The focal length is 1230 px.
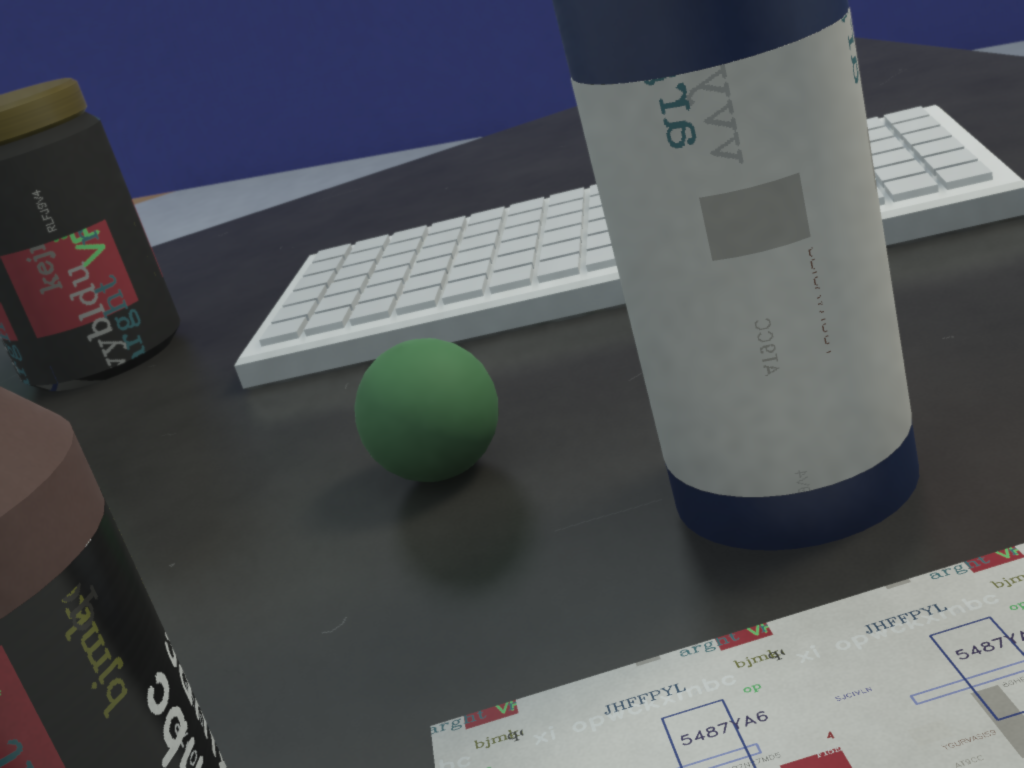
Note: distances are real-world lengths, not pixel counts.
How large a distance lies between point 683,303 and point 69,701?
5.87 inches

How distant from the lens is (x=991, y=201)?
43.3 cm

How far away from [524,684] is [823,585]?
70mm

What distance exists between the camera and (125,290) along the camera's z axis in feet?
1.78

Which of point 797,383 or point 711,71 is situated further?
point 797,383

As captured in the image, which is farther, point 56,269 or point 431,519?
point 56,269

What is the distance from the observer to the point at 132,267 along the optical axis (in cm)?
54.5

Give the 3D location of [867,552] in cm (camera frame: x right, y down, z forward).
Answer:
(8.1, 3.8, 28.1)

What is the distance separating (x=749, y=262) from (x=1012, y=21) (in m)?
3.37

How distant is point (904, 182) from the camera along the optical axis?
45.3cm

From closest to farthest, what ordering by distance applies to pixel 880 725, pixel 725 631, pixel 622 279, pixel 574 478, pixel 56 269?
pixel 880 725 → pixel 725 631 → pixel 622 279 → pixel 574 478 → pixel 56 269

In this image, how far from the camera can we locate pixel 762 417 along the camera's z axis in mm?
276

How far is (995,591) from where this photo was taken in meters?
0.26

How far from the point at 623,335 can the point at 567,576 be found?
14.9 centimetres

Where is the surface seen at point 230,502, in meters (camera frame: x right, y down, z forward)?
(-0.091, 0.038, 0.397)

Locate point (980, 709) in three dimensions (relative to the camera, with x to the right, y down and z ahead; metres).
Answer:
(0.086, 0.060, 0.227)

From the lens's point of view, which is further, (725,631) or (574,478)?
(574,478)

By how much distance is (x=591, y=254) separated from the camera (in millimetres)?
474

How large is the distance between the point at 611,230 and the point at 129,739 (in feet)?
0.49

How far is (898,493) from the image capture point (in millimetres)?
292

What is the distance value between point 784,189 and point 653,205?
28 millimetres

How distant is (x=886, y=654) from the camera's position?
9.73 inches

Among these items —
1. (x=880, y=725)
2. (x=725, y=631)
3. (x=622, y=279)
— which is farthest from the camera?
(x=622, y=279)
